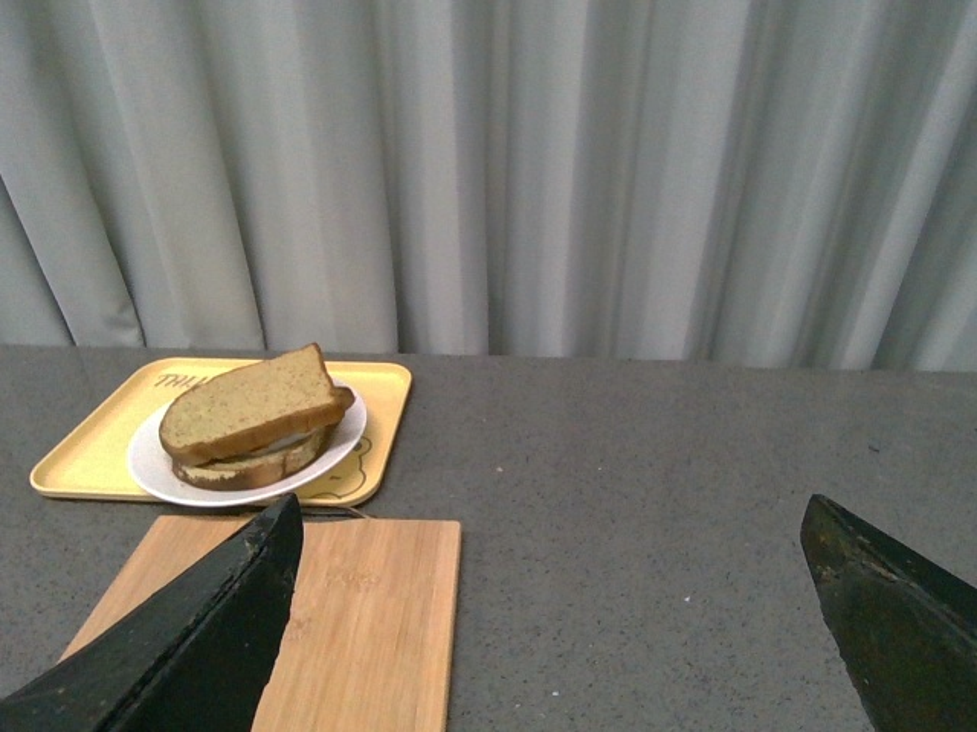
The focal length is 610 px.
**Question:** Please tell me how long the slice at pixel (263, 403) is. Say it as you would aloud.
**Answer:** Fourteen centimetres

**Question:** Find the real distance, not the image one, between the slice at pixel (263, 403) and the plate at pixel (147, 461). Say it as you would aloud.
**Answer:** Twelve centimetres

